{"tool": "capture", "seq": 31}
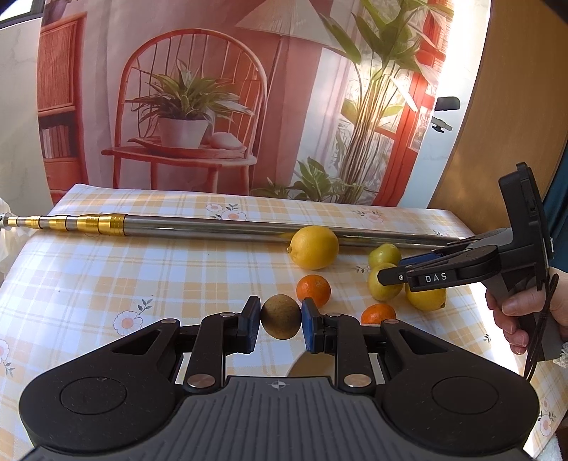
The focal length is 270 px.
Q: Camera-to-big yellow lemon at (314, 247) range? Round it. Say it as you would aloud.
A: Thirty-one centimetres.
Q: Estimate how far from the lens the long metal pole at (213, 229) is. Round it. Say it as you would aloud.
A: Thirty-four centimetres.
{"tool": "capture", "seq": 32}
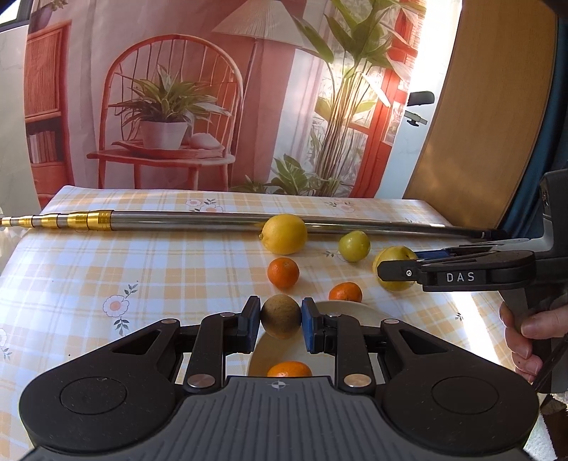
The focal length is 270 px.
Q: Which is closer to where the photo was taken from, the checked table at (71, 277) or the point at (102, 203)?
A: The checked table at (71, 277).
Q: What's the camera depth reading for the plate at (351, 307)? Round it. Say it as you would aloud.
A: Twenty-eight centimetres.
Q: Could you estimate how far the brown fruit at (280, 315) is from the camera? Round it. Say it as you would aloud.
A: Fourteen centimetres.
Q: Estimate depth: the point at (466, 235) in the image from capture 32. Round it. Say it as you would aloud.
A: Fifty-three centimetres.
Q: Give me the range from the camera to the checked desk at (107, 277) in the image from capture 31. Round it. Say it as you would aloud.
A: Twenty-six centimetres.
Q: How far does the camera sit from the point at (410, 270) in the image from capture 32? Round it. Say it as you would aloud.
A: Twenty centimetres.
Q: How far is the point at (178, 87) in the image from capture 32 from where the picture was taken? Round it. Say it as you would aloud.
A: Fifty-nine centimetres.
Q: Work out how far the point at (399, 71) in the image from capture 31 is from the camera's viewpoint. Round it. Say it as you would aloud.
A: Fifty-eight centimetres.
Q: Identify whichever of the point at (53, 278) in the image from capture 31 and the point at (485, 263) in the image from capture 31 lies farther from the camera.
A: The point at (53, 278) in the image from capture 31.
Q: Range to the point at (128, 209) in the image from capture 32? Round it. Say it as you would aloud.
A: Thirty-nine centimetres.
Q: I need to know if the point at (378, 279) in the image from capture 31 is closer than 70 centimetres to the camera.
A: Yes.
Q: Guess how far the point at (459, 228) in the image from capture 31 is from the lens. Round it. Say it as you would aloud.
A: Fifty-five centimetres.
